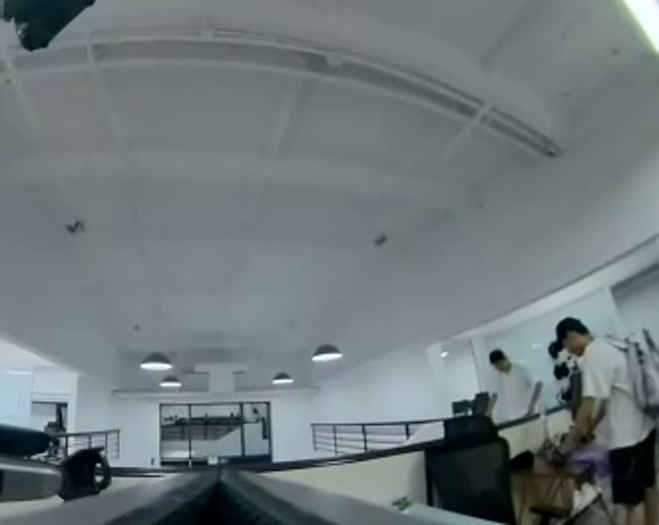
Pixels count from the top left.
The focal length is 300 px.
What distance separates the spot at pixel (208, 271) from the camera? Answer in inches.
Approximately 167.9 in
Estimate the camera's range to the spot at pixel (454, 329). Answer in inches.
Approximately 174.8 in
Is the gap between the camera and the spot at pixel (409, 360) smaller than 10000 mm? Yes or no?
Yes
